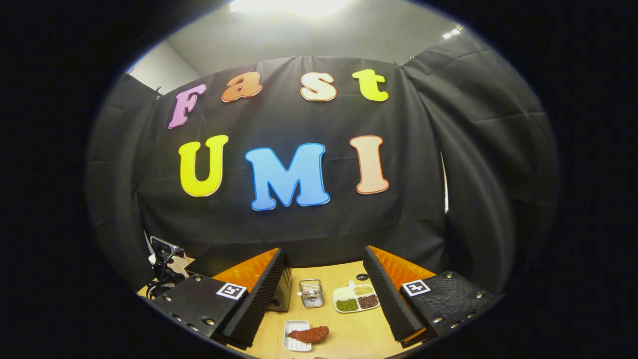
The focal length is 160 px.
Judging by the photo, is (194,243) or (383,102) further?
(383,102)

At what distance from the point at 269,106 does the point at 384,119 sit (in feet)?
1.926

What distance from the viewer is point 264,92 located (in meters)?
0.659

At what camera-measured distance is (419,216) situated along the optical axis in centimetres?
68.8

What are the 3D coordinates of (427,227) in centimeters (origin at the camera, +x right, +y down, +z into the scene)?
(56.3, 26.0, 66.3)

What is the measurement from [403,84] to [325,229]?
42.93 inches

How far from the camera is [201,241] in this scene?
23.08 inches

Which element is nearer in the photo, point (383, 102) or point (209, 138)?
point (209, 138)

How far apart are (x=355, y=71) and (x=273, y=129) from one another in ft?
2.158

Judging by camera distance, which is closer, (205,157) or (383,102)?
(205,157)

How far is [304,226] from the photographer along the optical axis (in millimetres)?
690

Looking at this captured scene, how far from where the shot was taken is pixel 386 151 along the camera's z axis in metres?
0.726

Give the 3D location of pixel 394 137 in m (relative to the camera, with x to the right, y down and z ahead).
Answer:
(0.384, -0.268, 0.731)

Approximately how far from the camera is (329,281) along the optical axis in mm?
544

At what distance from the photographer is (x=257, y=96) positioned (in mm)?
653

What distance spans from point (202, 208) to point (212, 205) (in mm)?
60

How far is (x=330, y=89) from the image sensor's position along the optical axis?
0.706 meters

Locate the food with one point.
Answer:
(310, 334)
